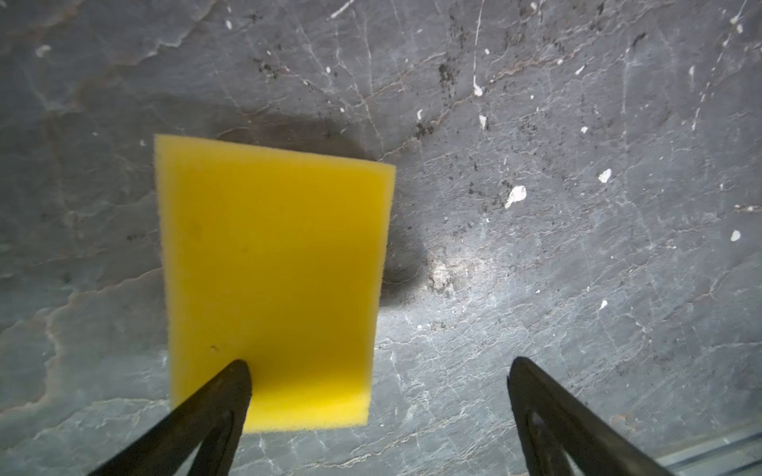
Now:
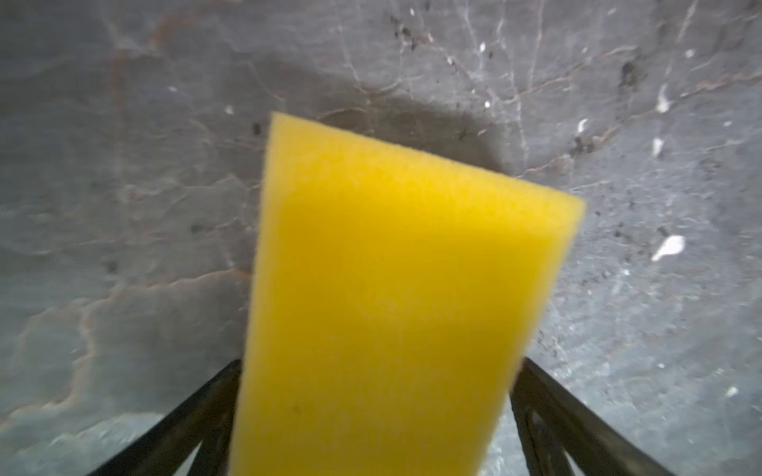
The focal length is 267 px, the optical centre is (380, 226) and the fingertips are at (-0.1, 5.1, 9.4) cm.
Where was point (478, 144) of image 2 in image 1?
[342, 139]
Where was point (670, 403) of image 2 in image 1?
[556, 322]
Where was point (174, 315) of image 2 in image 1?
[124, 311]
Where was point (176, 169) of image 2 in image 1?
[107, 193]
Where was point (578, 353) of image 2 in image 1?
[466, 291]
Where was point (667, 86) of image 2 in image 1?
[477, 77]
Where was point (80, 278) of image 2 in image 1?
[41, 291]
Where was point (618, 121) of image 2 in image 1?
[447, 107]
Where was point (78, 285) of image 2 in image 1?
[40, 297]
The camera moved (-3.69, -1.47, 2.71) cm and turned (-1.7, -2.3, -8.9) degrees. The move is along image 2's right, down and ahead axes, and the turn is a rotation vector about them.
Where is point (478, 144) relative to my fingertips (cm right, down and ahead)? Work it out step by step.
Match in image 1: (342, 139)
Lens distortion: small
Without the rotation = (342, 139) rotated by (1.7, 2.3, 8.9) degrees = (367, 126)
Parallax in x = 367 - 478 = -111 px
Pixels from centre = 367 - 380 = -13 px
Depth = (focal length * move right - pixels from centre * move ahead) / parallax = (267 * (-3.69) - (-13) * 2.71) / (-111) = (-985.23 - (-35.23)) / (-111) = -950 / (-111) = 8.6 cm
Right of the camera = (x - centre x) * depth / focal length = (478 - 380) * 8.6 / 267 = 3.2 cm
Down from the camera = (y - centre y) * depth / focal length = (144 - 226) * 8.6 / 267 = -2.6 cm
Offset = (right, down, depth) - fingertips = (3.2, -2.6, 8.6) - (-0.1, 5.1, 9.4) = (3.3, -7.7, -0.8) cm
Between the fingers? no
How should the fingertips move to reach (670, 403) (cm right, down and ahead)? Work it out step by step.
Match in image 1: (556, 322)
Lens distortion: small
Without the rotation = (556, 322) rotated by (1.7, 2.3, 8.9) degrees = (553, 343)
Parallax in x = 553 - 670 = -117 px
Pixels from centre = 553 - 380 = 173 px
Depth = (focal length * move right - pixels from centre * move ahead) / parallax = (267 * (-3.69) - 173 * 2.71) / (-117) = (-985.23 - 468.83) / (-117) = -1454.06 / (-117) = 12.4 cm
Right of the camera: about 13.5 cm
Down from the camera: about 7.7 cm
Offset = (right, down, depth) - fingertips = (13.5, 7.7, 12.4) - (-0.1, 5.1, 9.4) = (13.6, 2.6, 3.0) cm
Between the fingers? no
